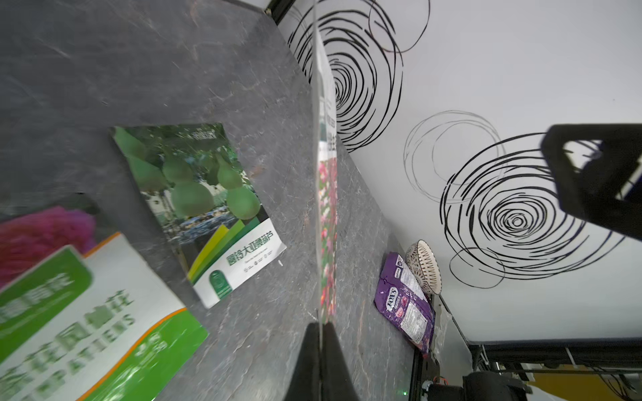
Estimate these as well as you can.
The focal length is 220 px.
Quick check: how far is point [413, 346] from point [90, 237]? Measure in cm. 52.1 cm
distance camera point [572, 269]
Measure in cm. 48.5 cm
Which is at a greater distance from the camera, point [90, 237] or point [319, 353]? point [90, 237]
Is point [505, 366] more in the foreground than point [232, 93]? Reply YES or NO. NO
